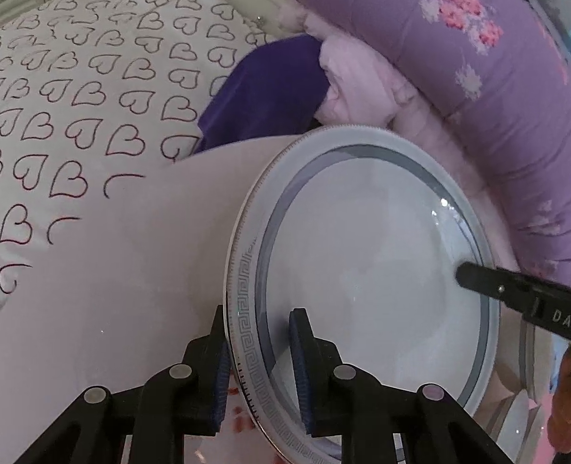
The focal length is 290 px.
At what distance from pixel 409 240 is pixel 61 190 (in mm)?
555

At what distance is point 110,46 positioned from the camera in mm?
550

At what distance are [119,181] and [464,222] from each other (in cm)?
53.6

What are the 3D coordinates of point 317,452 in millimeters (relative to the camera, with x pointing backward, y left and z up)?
(-92, -14, -84)

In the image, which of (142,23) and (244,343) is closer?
(244,343)

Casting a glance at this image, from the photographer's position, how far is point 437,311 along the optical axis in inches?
6.28

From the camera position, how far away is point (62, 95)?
1.528 ft

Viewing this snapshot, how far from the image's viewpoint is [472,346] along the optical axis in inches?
6.22

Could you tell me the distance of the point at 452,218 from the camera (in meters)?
0.175

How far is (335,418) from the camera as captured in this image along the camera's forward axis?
62 mm

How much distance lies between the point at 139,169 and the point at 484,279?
55.6 cm

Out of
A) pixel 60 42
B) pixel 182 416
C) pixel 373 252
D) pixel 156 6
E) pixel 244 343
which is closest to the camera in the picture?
pixel 182 416

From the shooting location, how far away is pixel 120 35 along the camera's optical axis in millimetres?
571

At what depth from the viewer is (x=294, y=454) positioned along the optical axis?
0.088 metres

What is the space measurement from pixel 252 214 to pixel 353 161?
0.066 metres

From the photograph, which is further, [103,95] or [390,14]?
[103,95]

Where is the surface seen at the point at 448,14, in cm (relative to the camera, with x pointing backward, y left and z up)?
(-27.2, -22.2, 28.7)

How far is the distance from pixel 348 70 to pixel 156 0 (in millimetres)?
718

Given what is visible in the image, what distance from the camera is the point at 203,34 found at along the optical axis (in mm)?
683

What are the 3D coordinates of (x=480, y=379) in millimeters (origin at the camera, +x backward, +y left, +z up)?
(-150, -132, -96)

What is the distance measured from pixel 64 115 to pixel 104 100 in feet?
0.314

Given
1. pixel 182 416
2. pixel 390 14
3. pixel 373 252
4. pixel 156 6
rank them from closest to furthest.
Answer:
pixel 182 416
pixel 373 252
pixel 390 14
pixel 156 6

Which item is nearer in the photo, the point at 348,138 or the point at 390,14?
the point at 348,138
